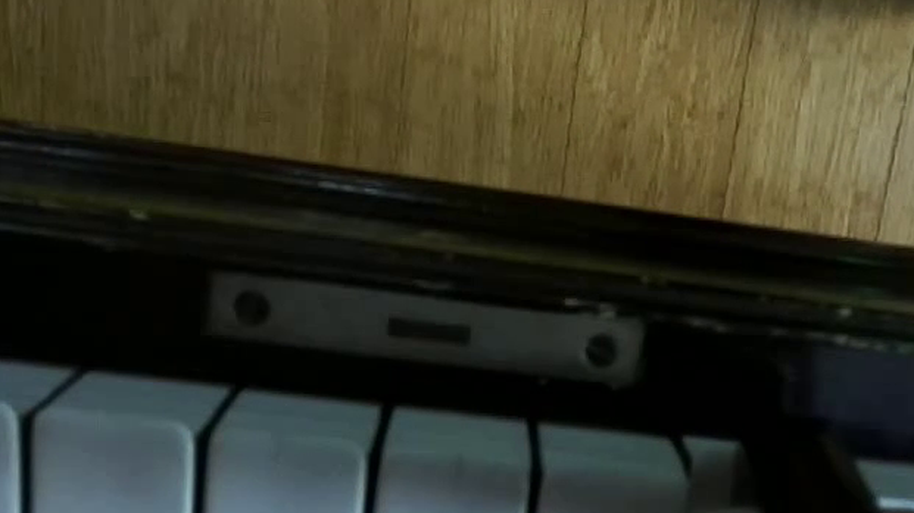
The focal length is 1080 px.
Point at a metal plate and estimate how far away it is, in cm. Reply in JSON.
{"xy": [431, 331], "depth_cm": 17.1}
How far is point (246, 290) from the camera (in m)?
0.167
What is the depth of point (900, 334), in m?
0.182
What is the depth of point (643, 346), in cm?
17.5
